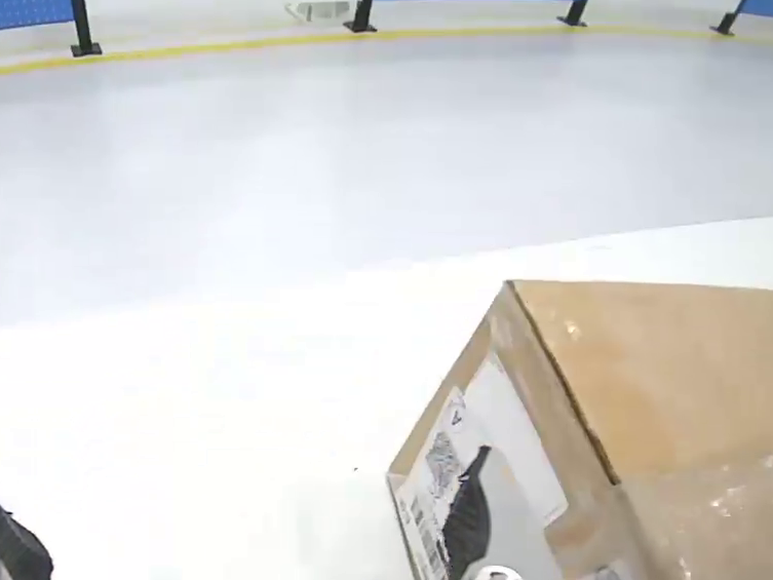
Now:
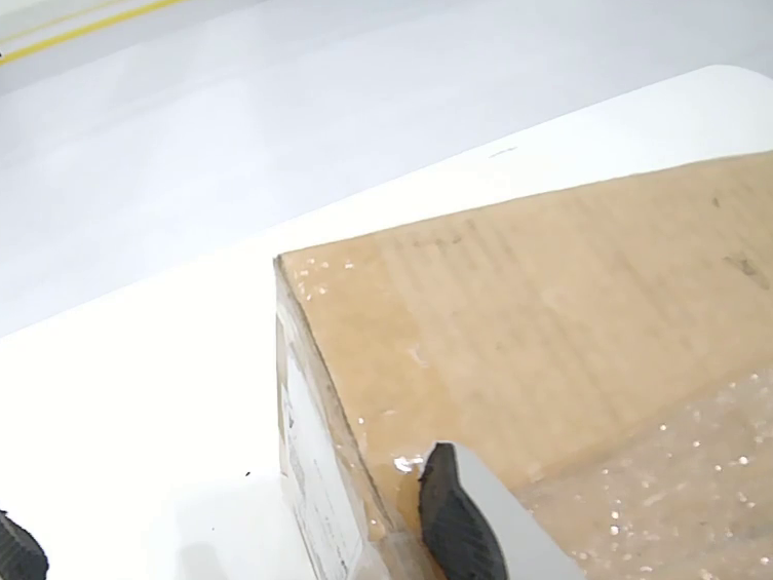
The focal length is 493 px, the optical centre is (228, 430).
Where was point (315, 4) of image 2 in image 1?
[404, 77]
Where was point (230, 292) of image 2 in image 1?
[351, 311]
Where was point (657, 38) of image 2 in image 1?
[713, 179]
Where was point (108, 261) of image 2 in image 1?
[170, 265]
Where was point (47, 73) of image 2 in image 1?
[144, 80]
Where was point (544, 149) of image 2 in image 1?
[630, 255]
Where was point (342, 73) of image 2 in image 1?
[419, 145]
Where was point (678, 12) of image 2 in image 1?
[736, 159]
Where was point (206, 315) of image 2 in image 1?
[328, 327]
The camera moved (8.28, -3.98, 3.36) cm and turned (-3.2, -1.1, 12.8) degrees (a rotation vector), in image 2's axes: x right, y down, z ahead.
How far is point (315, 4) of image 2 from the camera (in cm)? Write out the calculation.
Match in image 1: (404, 77)
Lens distortion: too large to triangulate
Depth by eye ~ 205.2 cm
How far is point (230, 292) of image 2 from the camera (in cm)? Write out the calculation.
Match in image 1: (351, 311)
Lens distortion: small
With the camera's turn undone = (351, 311) rotated by (3.2, 1.1, -12.8) degrees = (330, 255)
Disparity in x = 330 - 230 = 100 px
Pixels from centre = 330 - 228 = 102 px
Depth = (focal length * move right - pixels from centre * move ahead) / disparity = (493 * 8.28 - 102 * 3.36) / 100 = (4082.04 - 342.72) / 100 = 3739.32 / 100 = 37.4 cm
